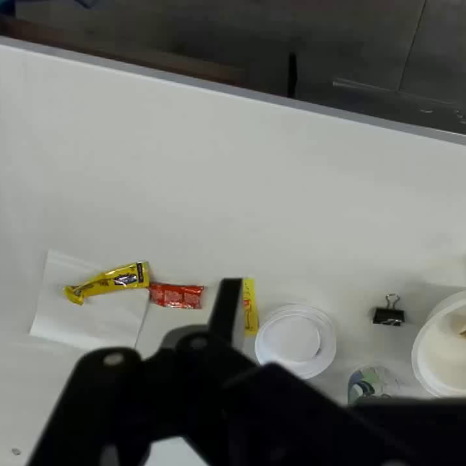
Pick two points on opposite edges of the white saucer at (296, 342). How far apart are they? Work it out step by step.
Real size ~ 9.4 cm
Edge pixels: (261, 325), (336, 353)
Apparent size = sqrt((336 - 261)**2 + (353 - 325)**2) = 80 px
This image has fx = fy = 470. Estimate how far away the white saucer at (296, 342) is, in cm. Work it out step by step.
Distance = focal length * real size / apparent size = 470 * 9.4 / 80 = 55.2 cm
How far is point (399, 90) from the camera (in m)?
1.187
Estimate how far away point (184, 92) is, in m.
0.444
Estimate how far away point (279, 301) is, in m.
0.551
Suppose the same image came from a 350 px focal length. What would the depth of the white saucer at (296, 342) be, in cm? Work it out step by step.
Distance = focal length * real size / apparent size = 350 * 9.4 / 80 = 41.1 cm
